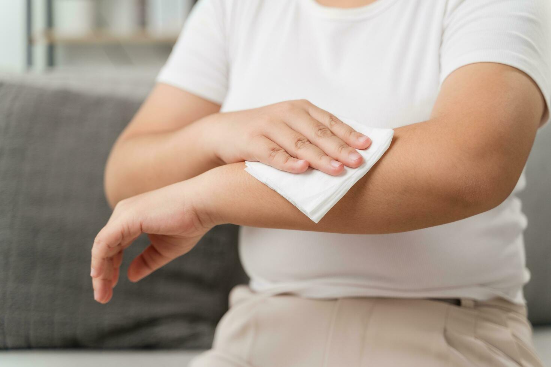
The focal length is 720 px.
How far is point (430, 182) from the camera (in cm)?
64.6
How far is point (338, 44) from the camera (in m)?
0.827
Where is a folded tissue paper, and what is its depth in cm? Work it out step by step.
Location: (319, 182)
Edges: (280, 194), (390, 145)
Apparent size = √((390 − 280)² + (194 − 145)²) = 120 px
Actual size ≈ 10.8 cm
Depth = focal length × actual size ÷ apparent size = 720 × 10.8 ÷ 120 = 64.8 cm
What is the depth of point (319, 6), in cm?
85.0
